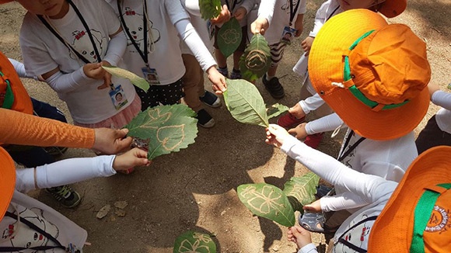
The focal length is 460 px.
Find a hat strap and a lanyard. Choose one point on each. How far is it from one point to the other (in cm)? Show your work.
Hat strap: pixel (356, 89), depth ≈ 90.3 cm
Lanyard: pixel (351, 147), depth ≈ 108.6 cm
Gap in the image plane ≈ 13.0 cm
Depth gap = 108.6 - 90.3 = 18.3 cm
Straight-line distance = √(gap in the image plane² + depth gap²) = √(13.0² + 18.3²) = 22.4 cm
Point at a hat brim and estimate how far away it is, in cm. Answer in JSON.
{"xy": [341, 96], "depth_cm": 96.0}
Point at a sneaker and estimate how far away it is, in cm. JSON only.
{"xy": [65, 195], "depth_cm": 144.2}
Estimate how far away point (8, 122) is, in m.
0.910
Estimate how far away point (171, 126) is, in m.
1.083
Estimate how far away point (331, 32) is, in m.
0.985
